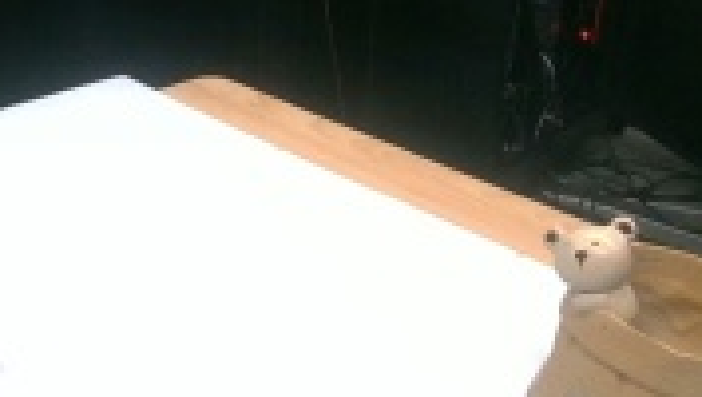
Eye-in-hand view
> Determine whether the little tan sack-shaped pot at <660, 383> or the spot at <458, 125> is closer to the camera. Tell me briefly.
It looks like the little tan sack-shaped pot at <660, 383> is nearer.
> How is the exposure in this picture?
Overexposed white area, very dark background
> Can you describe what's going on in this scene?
A bright white sheet or board covers most of a light wooden tabletop. In the lower right corner is a tan container with a small pale bear figure at its rim. The background is very dark, with some cables and a small red light visible.
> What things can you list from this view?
White sheet or board, wooden tabletop, tan container, bear figure, cables, red light
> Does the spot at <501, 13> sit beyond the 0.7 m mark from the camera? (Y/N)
Y
